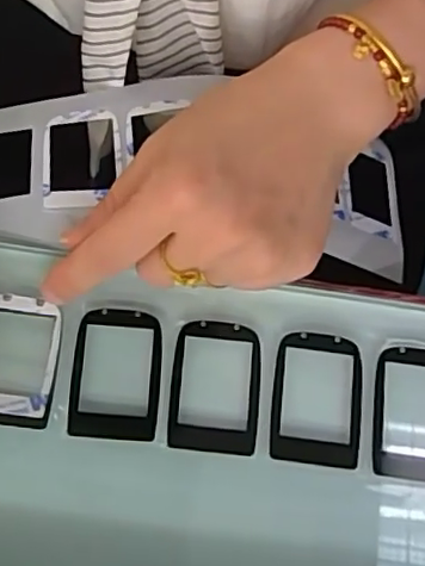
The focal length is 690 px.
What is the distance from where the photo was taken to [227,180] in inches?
9.66

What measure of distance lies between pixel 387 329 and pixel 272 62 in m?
0.123

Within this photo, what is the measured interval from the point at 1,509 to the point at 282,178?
6.56 inches

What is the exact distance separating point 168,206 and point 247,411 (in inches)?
3.92

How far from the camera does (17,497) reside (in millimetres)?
279

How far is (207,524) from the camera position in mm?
285

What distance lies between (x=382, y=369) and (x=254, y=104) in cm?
12.3

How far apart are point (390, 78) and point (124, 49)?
117mm

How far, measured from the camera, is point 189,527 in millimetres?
284

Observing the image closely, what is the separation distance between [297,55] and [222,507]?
182 mm

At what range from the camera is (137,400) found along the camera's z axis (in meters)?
0.291

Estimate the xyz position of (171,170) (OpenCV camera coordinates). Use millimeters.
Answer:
(-15, -40, 245)

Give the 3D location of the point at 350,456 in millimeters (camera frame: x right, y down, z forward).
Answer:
(55, 69, 297)

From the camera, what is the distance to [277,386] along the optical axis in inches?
11.70

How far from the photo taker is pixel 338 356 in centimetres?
30.2

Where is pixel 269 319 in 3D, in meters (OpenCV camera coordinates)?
(0.024, 0.015, 0.300)

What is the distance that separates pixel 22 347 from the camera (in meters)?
0.293

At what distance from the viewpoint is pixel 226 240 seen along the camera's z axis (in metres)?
0.249
